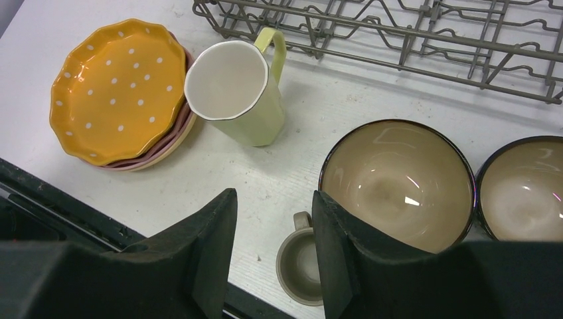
Compared with the spot now at the image centre, does the orange dotted plate at pixel (118, 86) slip out of the picture earlier or later when the camera turns right? earlier
Which way does the orange dotted plate at pixel (118, 86) travel if it's shoved outward, away from the photo's middle, right or left? left
